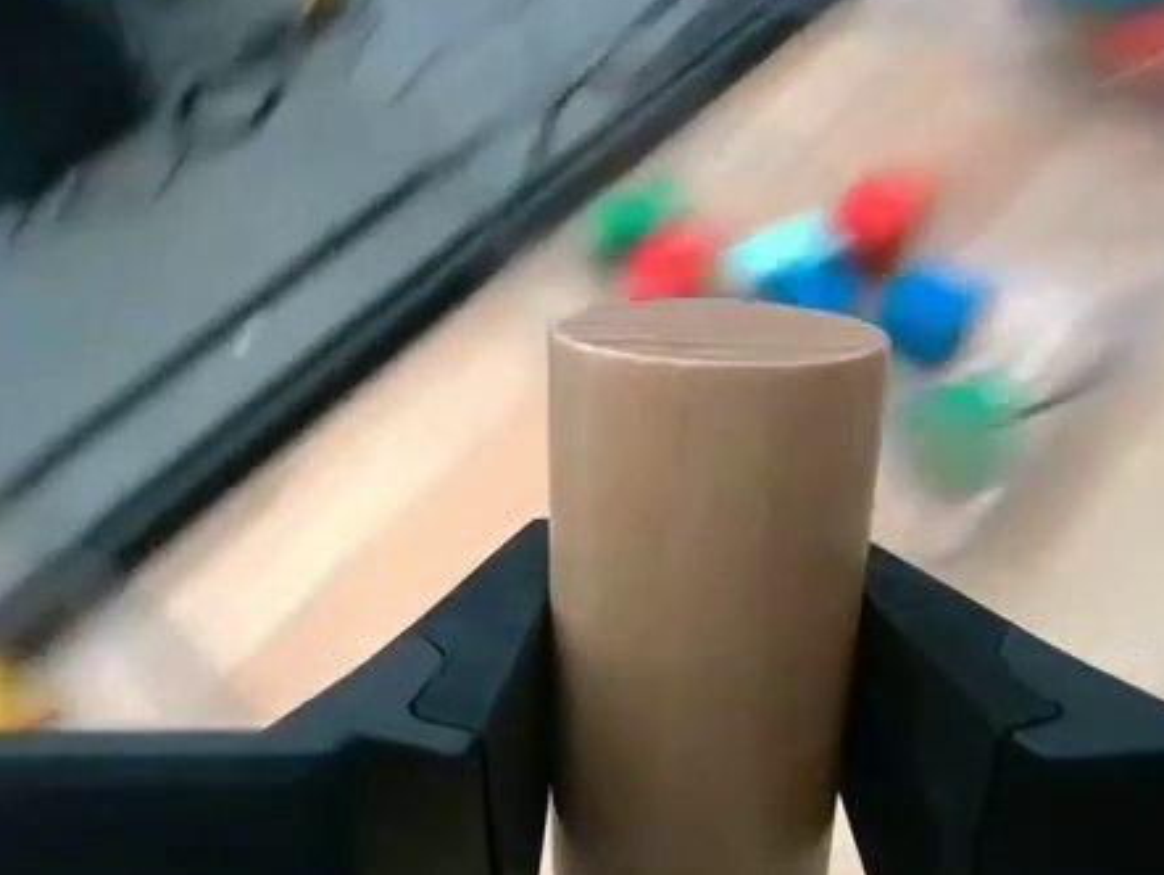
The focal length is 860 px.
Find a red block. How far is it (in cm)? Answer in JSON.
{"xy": [672, 256], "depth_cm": 35.1}
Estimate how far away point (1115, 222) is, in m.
0.353
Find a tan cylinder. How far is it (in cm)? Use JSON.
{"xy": [720, 396], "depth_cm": 6.9}
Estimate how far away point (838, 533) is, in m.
0.076
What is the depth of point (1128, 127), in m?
0.382
